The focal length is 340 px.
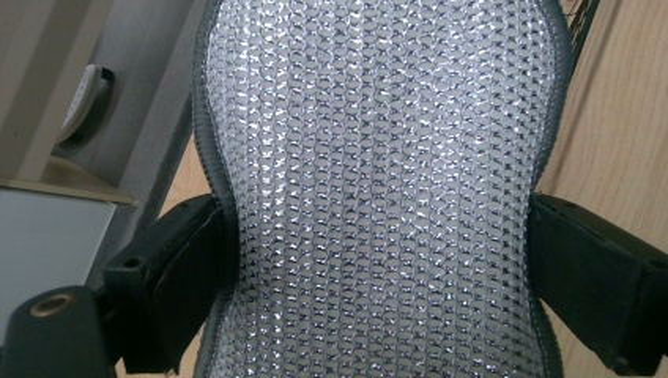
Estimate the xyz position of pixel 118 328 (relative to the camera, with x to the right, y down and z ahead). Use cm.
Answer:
(-3.9, 2.5, 6.2)

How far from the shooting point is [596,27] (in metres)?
0.246

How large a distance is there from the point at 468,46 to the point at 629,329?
0.220ft

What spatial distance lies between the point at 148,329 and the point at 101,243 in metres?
1.435

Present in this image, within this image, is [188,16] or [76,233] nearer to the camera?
[76,233]

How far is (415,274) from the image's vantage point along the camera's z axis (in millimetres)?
82

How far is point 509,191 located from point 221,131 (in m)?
0.071

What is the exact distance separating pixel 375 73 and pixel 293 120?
0.87 inches

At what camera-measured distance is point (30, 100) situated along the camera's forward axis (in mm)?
997

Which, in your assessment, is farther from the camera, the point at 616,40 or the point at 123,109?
the point at 123,109

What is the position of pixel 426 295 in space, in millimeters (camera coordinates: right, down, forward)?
(22, 25, 81)

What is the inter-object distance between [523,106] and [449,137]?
0.76 inches

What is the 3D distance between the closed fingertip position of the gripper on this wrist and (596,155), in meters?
0.211

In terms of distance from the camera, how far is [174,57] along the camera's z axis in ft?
4.449

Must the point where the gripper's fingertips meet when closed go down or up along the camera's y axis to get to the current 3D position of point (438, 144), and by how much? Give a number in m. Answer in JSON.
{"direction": "up", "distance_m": 0.018}

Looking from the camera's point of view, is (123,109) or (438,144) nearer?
(438,144)

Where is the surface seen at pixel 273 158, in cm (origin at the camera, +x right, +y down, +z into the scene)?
(-1.4, -0.7, 8.0)

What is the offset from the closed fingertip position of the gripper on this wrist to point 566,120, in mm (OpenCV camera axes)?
(158, -57, 132)

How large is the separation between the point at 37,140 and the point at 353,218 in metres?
1.333

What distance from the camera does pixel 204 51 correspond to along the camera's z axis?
3.19 inches

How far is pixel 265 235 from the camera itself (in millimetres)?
82

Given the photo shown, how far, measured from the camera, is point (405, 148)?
0.081 meters

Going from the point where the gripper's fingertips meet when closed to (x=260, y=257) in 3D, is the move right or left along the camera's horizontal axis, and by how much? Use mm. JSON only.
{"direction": "left", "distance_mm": 27}

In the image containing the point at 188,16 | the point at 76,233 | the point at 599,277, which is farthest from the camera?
the point at 188,16

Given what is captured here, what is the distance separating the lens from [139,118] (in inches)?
54.62

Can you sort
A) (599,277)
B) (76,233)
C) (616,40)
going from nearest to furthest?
1. (599,277)
2. (616,40)
3. (76,233)

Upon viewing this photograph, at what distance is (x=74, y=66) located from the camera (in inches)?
41.83
